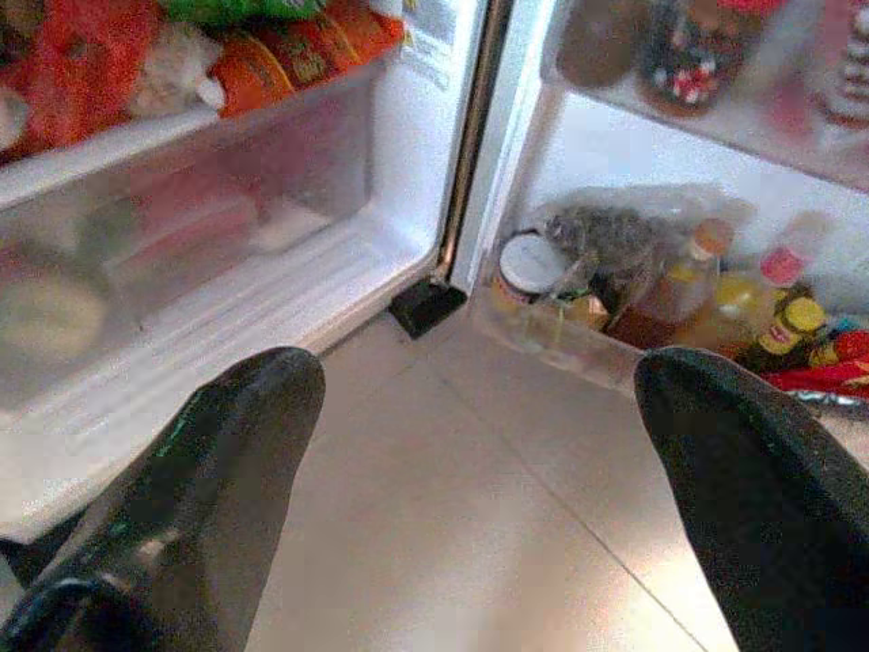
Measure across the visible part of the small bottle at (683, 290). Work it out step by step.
Actual size ~ 5.3 cm
Edge pixels: (663, 274), (701, 305)
Size in the image = sqrt((701 - 663)**2 + (305 - 274)**2) = 49 px
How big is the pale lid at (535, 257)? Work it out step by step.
Actual size ~ 6.5 cm
Edge pixels: (512, 286), (549, 242)
Size in the image = sqrt((549 - 512)**2 + (286 - 242)**2) = 57 px
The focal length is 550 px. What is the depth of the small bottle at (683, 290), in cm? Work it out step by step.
Distance from the camera = focal length * actual size / size in the image = 550 * 5.3 / 49 = 59.5 cm
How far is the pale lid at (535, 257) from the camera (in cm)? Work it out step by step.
Distance from the camera = focal length * actual size / size in the image = 550 * 6.5 / 57 = 62.7 cm
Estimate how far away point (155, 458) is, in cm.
6.5
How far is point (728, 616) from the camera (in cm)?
7.5
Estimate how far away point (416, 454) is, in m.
0.74
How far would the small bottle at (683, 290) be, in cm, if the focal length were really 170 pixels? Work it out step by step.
Distance from the camera = focal length * actual size / size in the image = 170 * 5.3 / 49 = 18.4 cm
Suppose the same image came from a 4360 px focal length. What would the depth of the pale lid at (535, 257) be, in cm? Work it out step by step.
Distance from the camera = focal length * actual size / size in the image = 4360 * 6.5 / 57 = 497.2 cm
